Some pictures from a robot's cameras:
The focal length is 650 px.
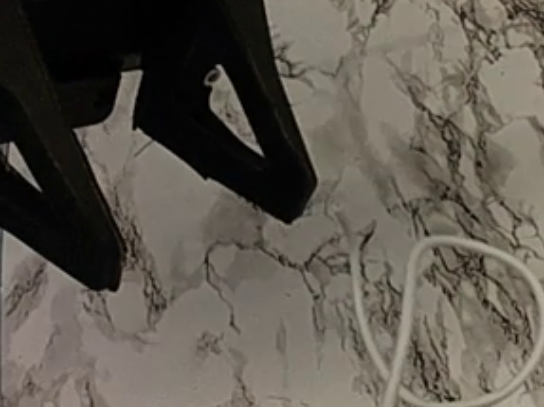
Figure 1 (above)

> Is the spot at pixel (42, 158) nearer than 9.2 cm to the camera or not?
Nope.
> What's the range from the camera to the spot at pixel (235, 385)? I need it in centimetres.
Approximately 34.8 cm.
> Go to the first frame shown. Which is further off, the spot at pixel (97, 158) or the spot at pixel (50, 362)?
The spot at pixel (97, 158).
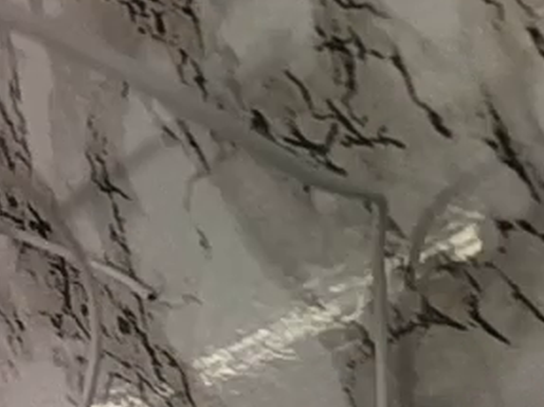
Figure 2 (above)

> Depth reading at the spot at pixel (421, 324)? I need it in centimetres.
Approximately 9.8 cm.
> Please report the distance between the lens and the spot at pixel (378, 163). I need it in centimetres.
Approximately 10.0 cm.
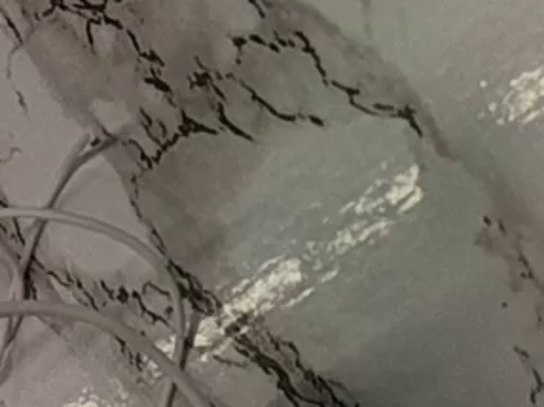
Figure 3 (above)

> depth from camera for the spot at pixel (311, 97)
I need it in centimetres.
Approximately 11.2 cm.
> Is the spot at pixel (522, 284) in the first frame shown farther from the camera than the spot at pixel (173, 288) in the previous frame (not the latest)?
Yep.
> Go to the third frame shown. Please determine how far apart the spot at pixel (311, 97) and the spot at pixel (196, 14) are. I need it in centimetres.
Approximately 2.8 cm.
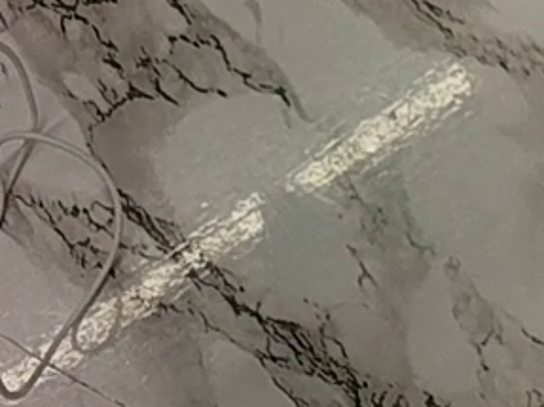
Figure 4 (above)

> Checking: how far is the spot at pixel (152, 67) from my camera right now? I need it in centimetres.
Approximately 17.2 cm.
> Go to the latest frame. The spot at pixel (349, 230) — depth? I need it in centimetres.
Approximately 16.9 cm.
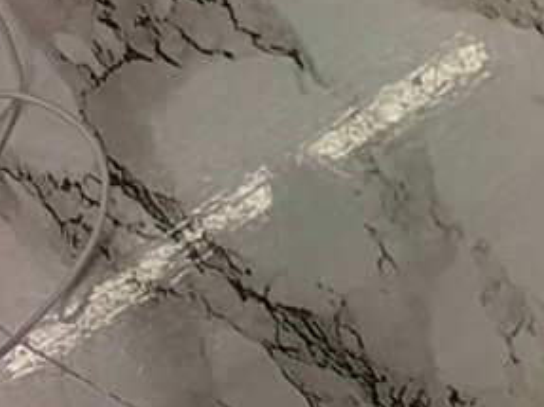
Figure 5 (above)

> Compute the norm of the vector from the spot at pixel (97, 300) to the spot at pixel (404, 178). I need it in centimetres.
Approximately 7.9 cm.
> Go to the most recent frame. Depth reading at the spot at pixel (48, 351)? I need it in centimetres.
Approximately 15.6 cm.
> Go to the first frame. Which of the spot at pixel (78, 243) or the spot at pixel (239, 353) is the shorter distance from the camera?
The spot at pixel (78, 243).
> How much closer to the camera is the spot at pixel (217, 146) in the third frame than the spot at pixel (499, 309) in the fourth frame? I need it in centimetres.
4.9 cm.
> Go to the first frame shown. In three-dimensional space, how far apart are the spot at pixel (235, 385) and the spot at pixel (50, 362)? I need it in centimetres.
Approximately 12.3 cm.
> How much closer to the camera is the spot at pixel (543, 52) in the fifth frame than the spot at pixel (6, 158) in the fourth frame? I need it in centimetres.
2.4 cm.
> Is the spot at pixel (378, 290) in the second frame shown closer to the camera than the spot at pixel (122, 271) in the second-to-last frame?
Yep.
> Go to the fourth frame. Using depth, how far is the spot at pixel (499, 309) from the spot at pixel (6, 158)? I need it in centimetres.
Approximately 14.0 cm.
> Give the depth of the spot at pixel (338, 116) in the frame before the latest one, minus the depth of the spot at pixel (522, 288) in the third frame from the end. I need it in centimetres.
6.7 cm.
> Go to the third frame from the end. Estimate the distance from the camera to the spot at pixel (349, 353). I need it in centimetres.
Approximately 11.2 cm.
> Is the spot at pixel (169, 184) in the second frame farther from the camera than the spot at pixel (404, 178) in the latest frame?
Nope.
